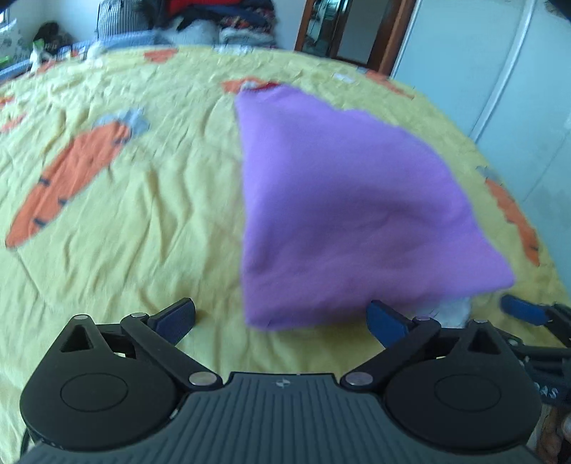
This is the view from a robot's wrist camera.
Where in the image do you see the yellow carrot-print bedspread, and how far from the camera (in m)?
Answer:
[125, 214], 0.182 m
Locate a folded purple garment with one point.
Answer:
[350, 207]
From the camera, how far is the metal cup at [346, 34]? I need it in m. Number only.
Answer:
no metal cup visible
